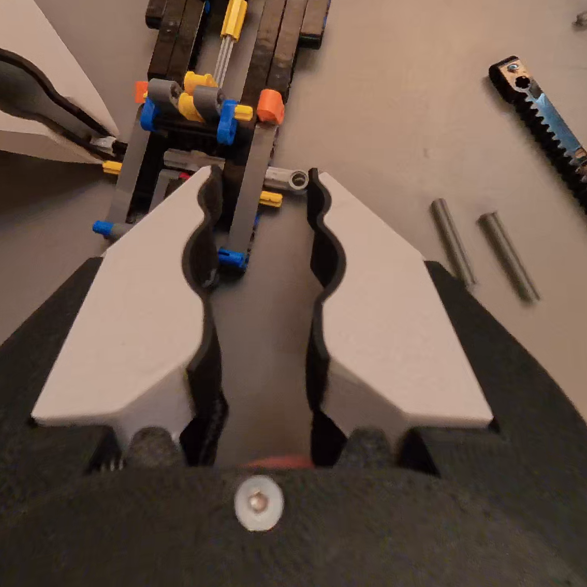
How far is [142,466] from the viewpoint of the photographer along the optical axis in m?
0.06

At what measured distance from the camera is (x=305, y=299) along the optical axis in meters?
0.15

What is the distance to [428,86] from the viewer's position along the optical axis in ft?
0.49

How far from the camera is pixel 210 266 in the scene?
4.18 inches

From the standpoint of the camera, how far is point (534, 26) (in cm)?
14.8

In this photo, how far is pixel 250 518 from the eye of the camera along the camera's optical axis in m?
0.06

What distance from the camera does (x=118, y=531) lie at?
52mm

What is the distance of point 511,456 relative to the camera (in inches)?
2.60

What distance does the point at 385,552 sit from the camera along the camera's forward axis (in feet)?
0.17

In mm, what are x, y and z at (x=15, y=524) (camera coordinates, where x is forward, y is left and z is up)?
(51, 32, -25)
